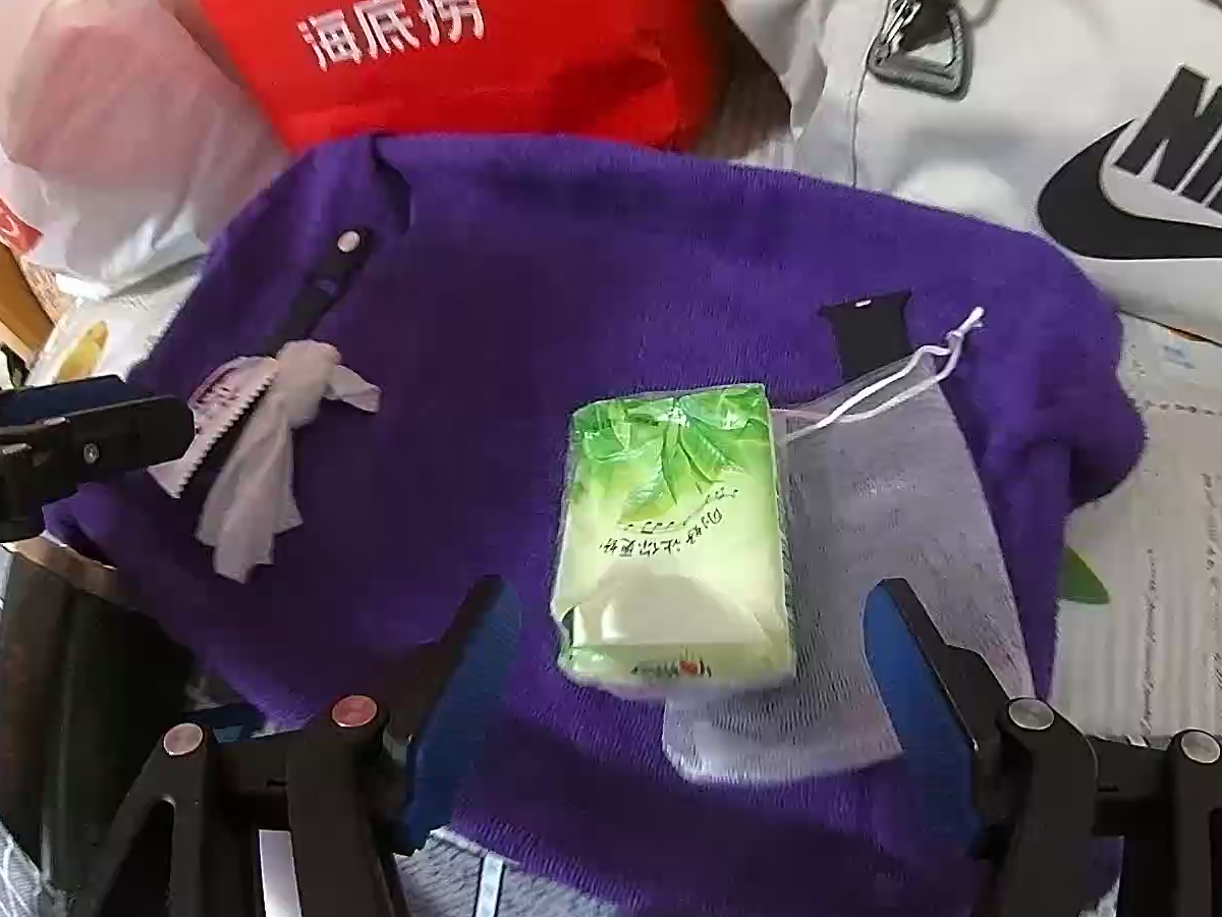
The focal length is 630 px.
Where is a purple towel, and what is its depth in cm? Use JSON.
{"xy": [540, 276], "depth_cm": 22.5}
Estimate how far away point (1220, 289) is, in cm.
16.0
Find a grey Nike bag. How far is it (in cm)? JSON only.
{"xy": [1004, 14], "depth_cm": 14.2}
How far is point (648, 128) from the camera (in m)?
0.229
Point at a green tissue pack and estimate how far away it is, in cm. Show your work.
Pixel: (670, 571)
Opposite edges: (560, 551), (783, 534)
Size in pixels = √((783 - 560)² + (551 - 534)²) = 224 px
Actual size ≈ 5.5 cm
Distance = focal length × actual size / size in pixels = 630 × 5.5 / 224 = 15.5 cm
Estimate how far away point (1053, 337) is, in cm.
16.0
